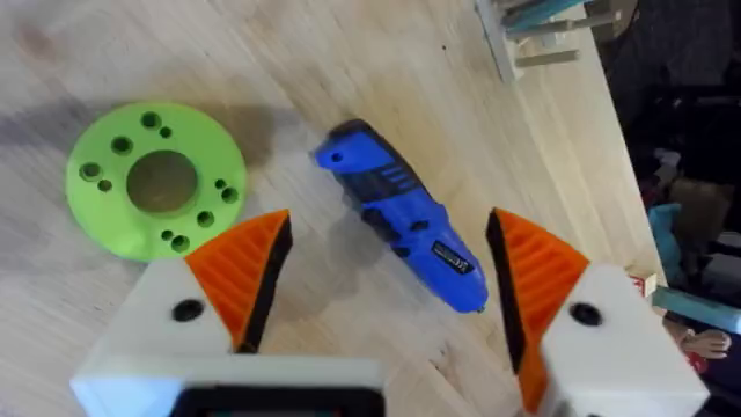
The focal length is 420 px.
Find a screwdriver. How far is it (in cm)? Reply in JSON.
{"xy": [403, 232], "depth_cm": 30.9}
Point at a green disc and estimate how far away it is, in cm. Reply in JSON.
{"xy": [156, 180], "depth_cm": 24.3}
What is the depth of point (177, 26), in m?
0.238
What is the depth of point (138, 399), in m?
0.100
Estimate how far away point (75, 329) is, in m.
0.234
